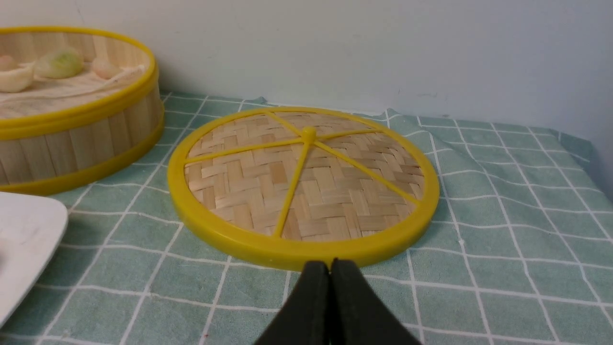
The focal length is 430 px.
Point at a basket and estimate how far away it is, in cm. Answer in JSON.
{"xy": [303, 186], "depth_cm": 37.0}
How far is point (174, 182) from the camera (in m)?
0.38
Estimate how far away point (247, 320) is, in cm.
28.9
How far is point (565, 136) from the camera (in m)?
0.56
